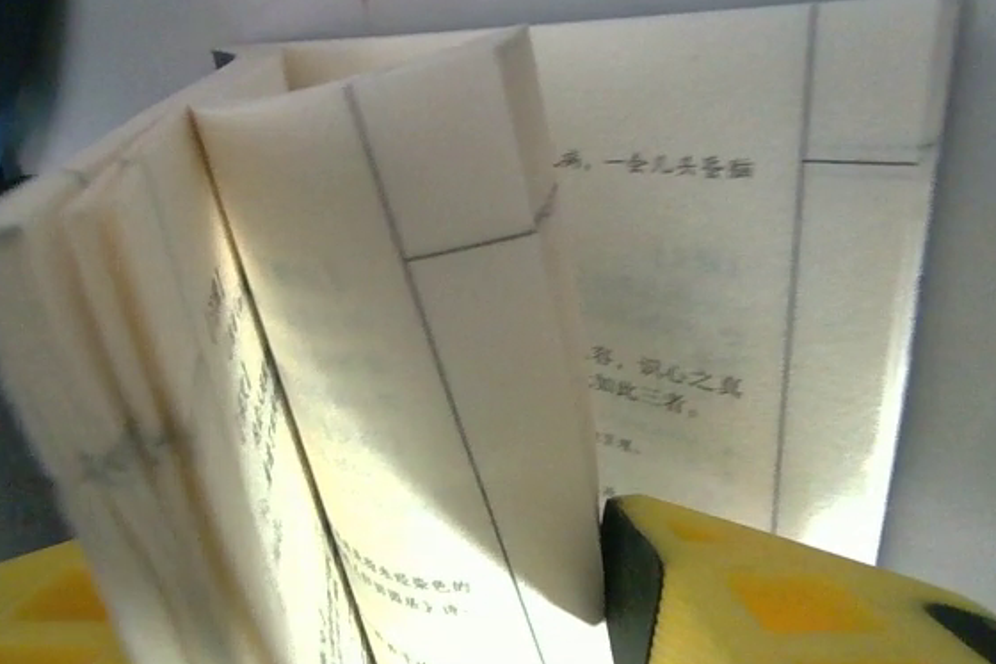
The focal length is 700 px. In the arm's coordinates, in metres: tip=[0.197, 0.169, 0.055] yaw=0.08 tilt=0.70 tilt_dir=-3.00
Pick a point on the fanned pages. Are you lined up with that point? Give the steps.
Fanned pages: at (399, 383)
Going straight down, the gripper lands at: (438, 525)
Error right in the image: about 0.000 m
Error up in the image: about 0.027 m
Image right, in the arm's axes = (cos(yaw), sin(yaw)) = (cos(0.08), sin(0.08)) = (0.997, 0.080)
Image up, in the arm's axes = (-sin(yaw), cos(yaw)) = (-0.080, 0.997)
Move = error right * image right + error up * image up = 0.000 * (0.997, 0.080) + 0.027 * (-0.080, 0.997) = (-0.002, 0.027) m
Target = tip + move = (0.197, 0.169) + (-0.002, 0.027) = (0.195, 0.196) m
Length of the move = sqrt((-0.002)^2 + 0.027^2) = 0.027 m
Lined up (within 0.02 m)? 0.027 >= 0.02, so no
